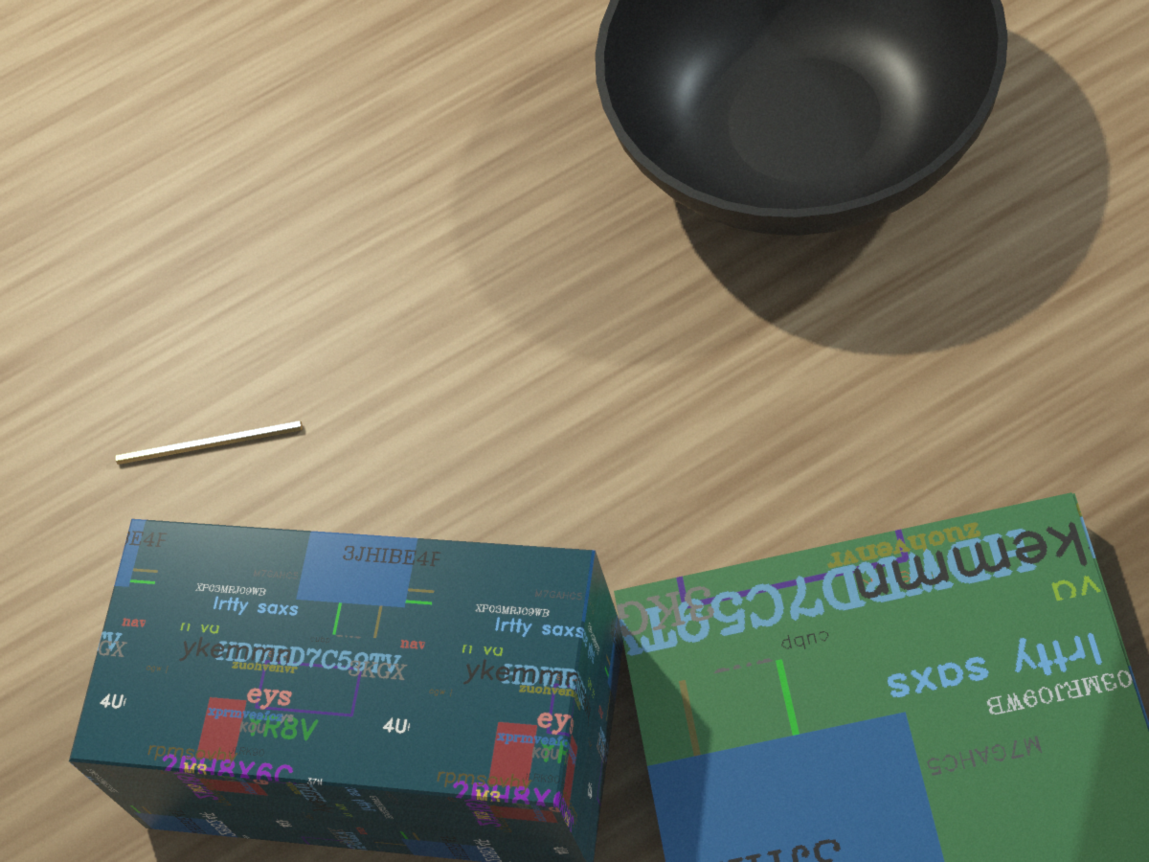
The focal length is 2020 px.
**Which is further off, the bowl located at (799, 102) or the box located at (355, 691)? Reply in plain English.**
The bowl lies farther out.

**From this vantage point, how far off is point (634, 298) (millimeters)? Reply in plain English.**
Its depth is about 671 mm.

**Need depth of point (48, 313) from the camera. Measure in millimeters. Reply in plain English.**
Point (48, 313) sits about 704 mm away.

**How far does point (651, 37) lie from the point of view of this shot (millimeters)? Reply in plain English.**
692 mm.

